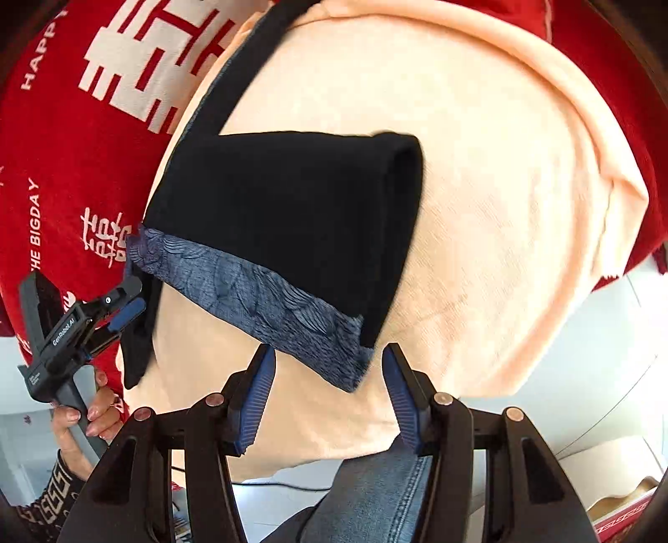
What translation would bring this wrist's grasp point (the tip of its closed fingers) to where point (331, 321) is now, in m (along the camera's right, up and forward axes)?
(0.001, 0.015, 0.021)

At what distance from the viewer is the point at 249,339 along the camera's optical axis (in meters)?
0.213

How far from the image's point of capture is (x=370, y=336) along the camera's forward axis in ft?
0.491

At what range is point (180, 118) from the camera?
30.6 cm

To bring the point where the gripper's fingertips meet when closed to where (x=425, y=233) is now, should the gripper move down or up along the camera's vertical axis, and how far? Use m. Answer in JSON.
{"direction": "up", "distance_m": 0.066}

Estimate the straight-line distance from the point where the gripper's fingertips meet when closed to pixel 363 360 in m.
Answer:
0.034

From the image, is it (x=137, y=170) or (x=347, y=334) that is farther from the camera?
(x=137, y=170)

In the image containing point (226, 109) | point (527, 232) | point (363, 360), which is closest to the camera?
point (527, 232)

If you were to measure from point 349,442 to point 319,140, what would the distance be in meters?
0.232

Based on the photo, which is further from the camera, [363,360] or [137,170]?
[137,170]

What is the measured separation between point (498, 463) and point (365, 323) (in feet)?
0.351

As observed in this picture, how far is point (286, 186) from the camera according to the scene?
15.3 centimetres

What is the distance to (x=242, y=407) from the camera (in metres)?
0.074

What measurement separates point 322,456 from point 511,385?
0.179 m

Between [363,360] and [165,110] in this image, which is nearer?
[363,360]

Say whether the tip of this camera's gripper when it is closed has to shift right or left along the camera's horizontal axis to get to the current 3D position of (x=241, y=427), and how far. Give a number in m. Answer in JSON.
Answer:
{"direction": "left", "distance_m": 0.028}

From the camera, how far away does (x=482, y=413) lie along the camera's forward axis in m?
0.071

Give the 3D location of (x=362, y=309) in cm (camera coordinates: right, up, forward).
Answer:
(2.0, -1.4, 14.3)

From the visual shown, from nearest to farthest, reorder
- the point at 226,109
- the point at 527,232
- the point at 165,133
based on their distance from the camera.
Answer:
1. the point at 527,232
2. the point at 226,109
3. the point at 165,133

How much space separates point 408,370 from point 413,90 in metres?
0.171

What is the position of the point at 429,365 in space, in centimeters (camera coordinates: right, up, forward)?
(6.3, -5.0, 14.5)

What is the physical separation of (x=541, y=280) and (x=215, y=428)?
0.552 ft

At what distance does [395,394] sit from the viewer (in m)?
0.096

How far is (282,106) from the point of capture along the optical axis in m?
0.192

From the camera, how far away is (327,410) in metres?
0.187

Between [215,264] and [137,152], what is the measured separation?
13.18 inches

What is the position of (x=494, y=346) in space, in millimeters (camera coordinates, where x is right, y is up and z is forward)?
(98, -36, 125)
